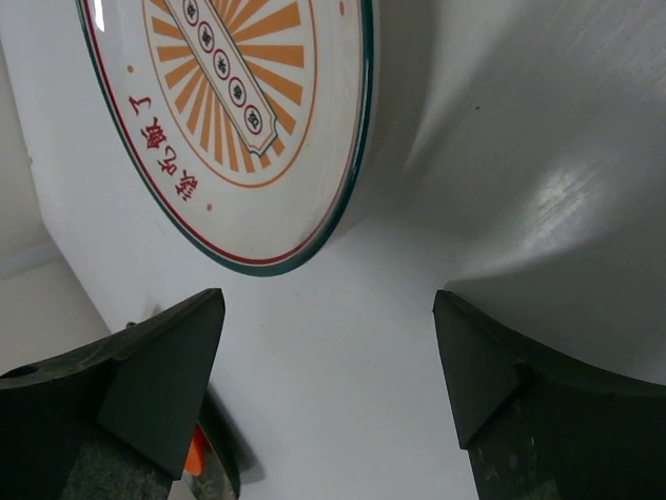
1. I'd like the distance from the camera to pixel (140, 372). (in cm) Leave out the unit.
9.1
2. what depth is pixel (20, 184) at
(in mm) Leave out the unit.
584
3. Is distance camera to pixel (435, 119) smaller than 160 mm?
Yes.
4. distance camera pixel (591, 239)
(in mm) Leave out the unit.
106
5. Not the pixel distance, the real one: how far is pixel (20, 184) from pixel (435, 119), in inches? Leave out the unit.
26.0
